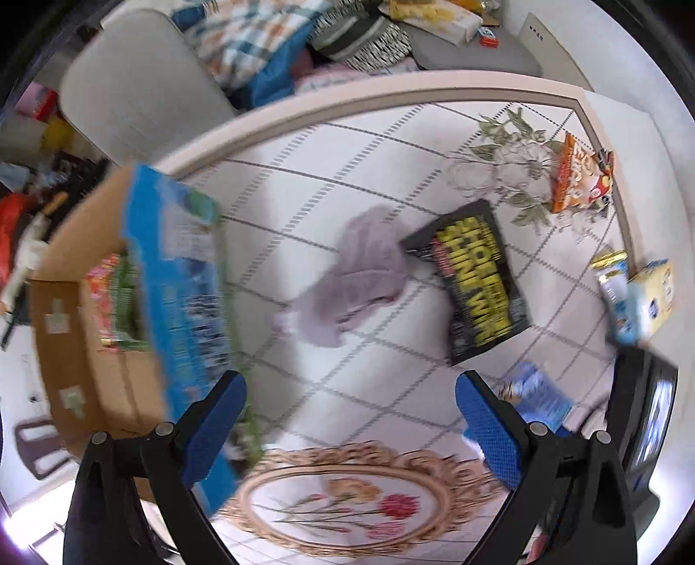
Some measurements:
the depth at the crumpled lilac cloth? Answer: roughly 201 millimetres
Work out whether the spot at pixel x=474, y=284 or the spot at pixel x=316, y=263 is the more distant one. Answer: the spot at pixel x=316, y=263
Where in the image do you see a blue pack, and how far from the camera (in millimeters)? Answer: x=183, y=283, 152 millimetres
